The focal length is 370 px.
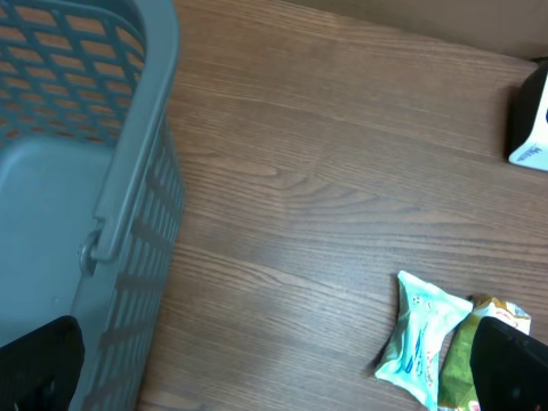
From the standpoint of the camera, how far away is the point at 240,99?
49.8 centimetres

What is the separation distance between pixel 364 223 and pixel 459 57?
283 millimetres

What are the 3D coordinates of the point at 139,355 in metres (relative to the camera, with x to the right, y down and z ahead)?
(-0.131, 0.147, 0.359)

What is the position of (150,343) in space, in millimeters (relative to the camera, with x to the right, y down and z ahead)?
(-132, 147, 392)

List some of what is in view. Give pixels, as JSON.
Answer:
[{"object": "grey mesh basket", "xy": [18, 171]}]

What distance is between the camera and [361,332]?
427 mm

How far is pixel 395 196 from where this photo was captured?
1.540 ft

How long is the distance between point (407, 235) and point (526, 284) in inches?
6.07

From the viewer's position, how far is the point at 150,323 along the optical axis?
1.231 feet

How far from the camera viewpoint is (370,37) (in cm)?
52.8

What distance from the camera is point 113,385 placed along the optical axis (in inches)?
10.79

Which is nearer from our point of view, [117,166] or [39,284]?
[117,166]

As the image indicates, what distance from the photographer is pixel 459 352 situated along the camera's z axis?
0.404 meters

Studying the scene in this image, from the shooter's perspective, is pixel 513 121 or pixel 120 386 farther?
pixel 513 121

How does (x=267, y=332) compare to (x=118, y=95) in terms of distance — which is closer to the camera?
(x=118, y=95)

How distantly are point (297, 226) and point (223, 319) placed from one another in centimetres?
14.0

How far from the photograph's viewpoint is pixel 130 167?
18.0 cm

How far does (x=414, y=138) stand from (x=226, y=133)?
248 mm
